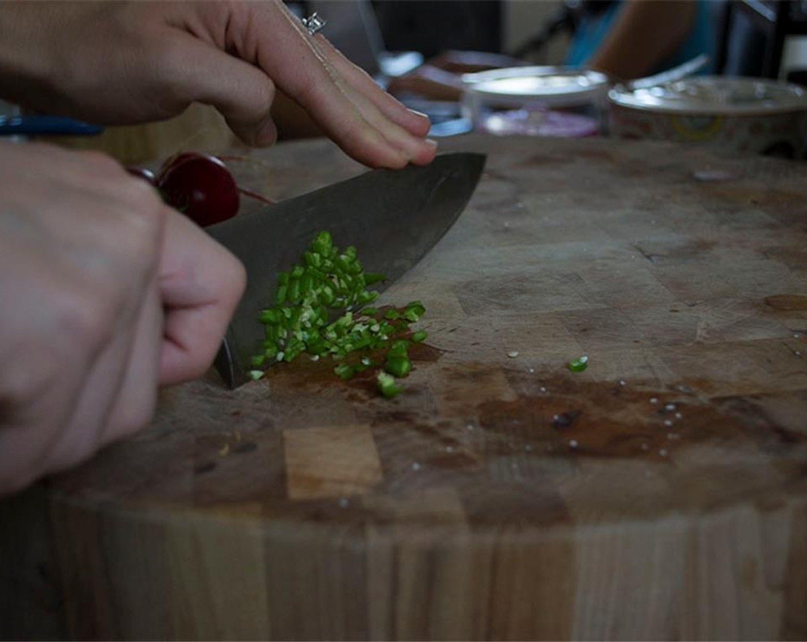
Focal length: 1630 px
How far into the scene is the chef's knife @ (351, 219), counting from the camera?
78.3 centimeters.
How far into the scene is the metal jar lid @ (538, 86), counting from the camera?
139.3 centimeters.
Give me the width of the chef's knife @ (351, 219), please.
5.4 centimeters.
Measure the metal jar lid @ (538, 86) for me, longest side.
12.3 centimeters.
